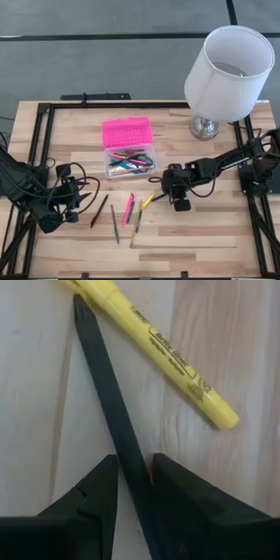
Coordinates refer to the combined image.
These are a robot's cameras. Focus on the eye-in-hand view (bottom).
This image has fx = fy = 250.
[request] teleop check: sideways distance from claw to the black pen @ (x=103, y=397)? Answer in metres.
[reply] left: 0.014 metres
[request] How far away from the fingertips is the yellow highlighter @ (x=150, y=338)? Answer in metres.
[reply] around 0.053 metres
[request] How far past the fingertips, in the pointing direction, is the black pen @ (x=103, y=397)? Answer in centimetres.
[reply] around 0.7 centimetres
